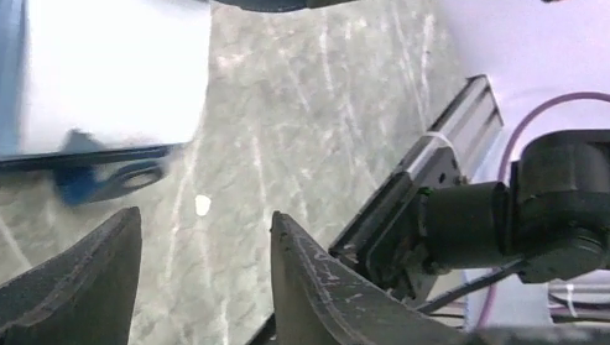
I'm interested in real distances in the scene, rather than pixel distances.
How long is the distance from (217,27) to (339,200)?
14.1 centimetres

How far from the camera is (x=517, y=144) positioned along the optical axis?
0.680 m

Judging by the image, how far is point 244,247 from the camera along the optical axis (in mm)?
279

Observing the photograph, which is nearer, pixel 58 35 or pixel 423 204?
pixel 58 35

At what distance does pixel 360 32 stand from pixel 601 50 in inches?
12.20

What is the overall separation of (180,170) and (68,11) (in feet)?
0.378

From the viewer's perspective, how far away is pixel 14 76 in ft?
0.455

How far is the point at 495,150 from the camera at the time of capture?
0.636 m

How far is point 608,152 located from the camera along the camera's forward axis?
14.18 inches

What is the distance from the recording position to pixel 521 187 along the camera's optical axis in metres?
0.378

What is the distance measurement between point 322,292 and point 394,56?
406mm

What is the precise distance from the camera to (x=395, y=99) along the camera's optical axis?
45.9 cm

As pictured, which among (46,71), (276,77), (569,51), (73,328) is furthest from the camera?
(569,51)

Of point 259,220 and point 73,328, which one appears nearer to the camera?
point 73,328

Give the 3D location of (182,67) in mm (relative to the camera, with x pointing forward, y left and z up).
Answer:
(204, 48, 41)

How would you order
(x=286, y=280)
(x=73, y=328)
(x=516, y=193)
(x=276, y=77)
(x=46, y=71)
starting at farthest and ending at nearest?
(x=516, y=193), (x=276, y=77), (x=46, y=71), (x=286, y=280), (x=73, y=328)

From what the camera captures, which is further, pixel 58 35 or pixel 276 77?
pixel 276 77

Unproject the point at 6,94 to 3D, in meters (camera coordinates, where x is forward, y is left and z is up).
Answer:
(0.140, 0.085, 0.022)

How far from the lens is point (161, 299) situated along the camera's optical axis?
0.758 ft

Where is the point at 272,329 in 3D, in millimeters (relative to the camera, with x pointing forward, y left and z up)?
(288, 18, -84)

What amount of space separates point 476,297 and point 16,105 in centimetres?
46.1

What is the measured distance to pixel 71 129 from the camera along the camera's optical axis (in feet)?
0.512

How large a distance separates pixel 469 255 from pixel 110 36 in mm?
315
